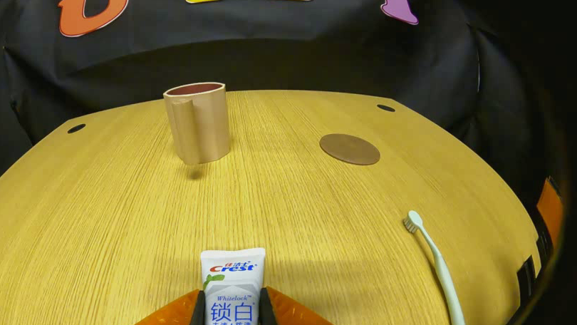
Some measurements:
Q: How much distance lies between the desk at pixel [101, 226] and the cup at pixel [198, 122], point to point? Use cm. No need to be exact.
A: 16
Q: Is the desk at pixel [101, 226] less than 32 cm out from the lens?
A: yes
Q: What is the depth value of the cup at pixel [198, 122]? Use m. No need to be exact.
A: 0.23
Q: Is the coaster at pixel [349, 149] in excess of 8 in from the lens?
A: yes
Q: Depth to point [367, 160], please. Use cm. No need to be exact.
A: 31
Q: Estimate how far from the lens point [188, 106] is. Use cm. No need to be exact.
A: 20
